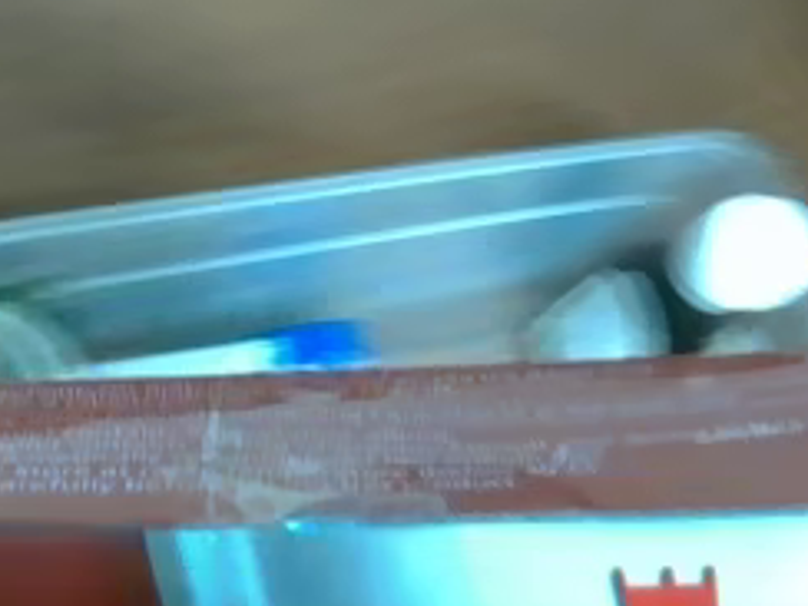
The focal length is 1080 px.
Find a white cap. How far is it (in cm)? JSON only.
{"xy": [750, 256], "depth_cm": 31.3}
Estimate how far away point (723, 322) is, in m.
0.34
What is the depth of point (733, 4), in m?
0.51
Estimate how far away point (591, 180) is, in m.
0.34
